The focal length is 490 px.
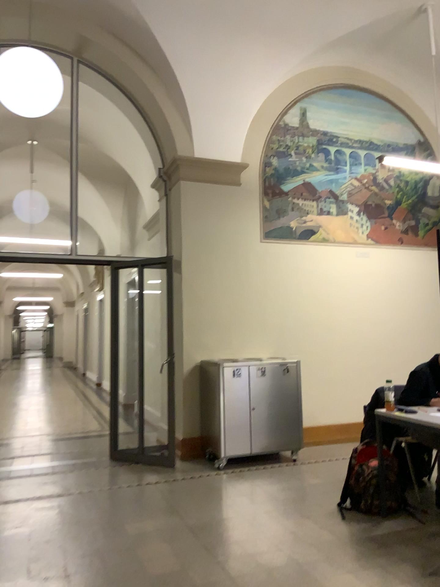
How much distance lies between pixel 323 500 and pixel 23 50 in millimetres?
3897

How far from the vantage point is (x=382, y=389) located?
12.6 feet

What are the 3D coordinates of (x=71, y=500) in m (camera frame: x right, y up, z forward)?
(-1.13, -1.62, 3.71)

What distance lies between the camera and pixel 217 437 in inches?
183

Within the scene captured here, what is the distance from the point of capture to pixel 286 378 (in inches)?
196

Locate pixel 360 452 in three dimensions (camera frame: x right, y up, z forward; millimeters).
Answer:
(1050, -1227, 3633)

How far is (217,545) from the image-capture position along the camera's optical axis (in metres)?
2.86

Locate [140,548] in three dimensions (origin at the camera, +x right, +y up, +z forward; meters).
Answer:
(-0.47, -1.53, 2.86)

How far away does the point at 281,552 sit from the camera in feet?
9.04

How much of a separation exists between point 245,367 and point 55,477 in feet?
6.49

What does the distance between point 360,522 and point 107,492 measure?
1.93m

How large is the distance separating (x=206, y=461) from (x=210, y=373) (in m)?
0.84

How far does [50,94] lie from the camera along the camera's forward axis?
350cm

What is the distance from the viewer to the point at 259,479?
4.09 metres

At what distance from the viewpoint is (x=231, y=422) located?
4668 mm

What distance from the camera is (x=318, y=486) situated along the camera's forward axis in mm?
3883
